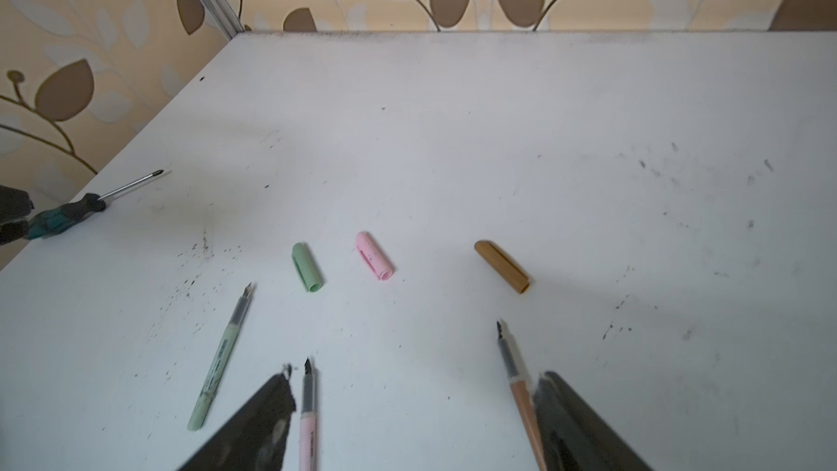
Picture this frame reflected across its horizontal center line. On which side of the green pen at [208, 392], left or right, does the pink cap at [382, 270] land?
right
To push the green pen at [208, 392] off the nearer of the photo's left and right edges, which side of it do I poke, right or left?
right
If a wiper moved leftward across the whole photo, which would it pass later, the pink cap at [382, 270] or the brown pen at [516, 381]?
the pink cap
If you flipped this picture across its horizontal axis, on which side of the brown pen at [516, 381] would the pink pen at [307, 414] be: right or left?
left
